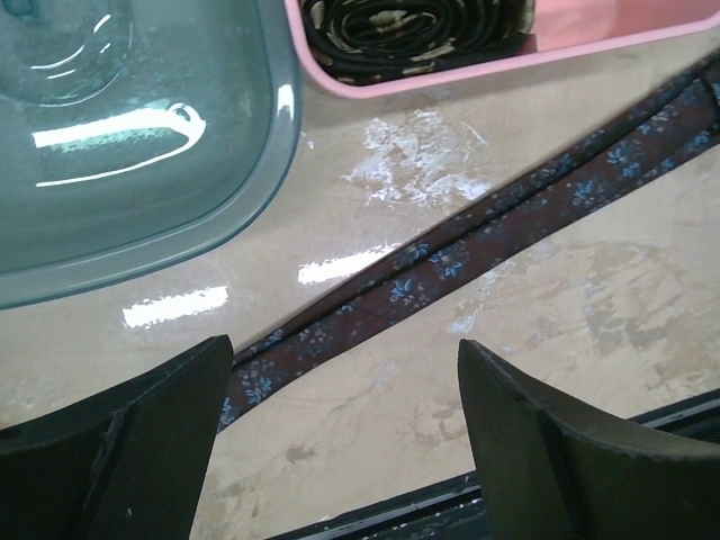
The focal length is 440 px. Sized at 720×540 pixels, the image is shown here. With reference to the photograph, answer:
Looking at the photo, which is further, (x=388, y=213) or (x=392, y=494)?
(x=392, y=494)

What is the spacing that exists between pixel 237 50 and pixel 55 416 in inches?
9.13

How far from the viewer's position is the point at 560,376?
374 millimetres

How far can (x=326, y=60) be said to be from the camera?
20.5cm

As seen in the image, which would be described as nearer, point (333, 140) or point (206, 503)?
point (333, 140)

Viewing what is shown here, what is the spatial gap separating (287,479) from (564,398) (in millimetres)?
303

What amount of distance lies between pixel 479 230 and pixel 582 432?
0.25 meters

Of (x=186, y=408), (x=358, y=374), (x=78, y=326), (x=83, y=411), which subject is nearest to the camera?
(x=83, y=411)

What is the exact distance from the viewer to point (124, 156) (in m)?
0.26

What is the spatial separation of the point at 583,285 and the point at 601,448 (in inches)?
12.78

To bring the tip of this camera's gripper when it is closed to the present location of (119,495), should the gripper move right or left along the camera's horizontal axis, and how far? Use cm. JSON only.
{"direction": "left", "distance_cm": 3.8}

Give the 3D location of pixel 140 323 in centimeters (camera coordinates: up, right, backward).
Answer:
(-3.3, -14.9, -28.6)

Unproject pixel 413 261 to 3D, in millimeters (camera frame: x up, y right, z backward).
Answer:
(9, 33, -312)

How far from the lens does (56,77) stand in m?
0.24

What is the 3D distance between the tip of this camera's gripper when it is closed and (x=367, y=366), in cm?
18.8

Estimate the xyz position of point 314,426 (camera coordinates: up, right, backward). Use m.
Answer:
(-0.117, -0.041, -0.336)

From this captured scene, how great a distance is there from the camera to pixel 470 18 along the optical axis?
8.95 inches

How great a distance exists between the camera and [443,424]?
36.2cm

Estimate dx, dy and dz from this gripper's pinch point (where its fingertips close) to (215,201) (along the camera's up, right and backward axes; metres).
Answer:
(0.059, -0.065, -0.062)

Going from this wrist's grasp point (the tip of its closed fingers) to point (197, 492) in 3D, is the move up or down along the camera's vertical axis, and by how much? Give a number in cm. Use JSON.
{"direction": "down", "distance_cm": 3.5}

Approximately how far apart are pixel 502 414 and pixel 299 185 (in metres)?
0.22

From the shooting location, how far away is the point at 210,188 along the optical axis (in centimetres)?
27.1

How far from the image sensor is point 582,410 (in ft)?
0.28

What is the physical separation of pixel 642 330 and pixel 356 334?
0.26 m

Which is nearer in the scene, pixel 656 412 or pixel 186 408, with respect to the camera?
pixel 186 408

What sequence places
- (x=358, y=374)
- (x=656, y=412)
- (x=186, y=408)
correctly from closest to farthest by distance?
(x=186, y=408)
(x=358, y=374)
(x=656, y=412)

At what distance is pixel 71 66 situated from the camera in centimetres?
23.9
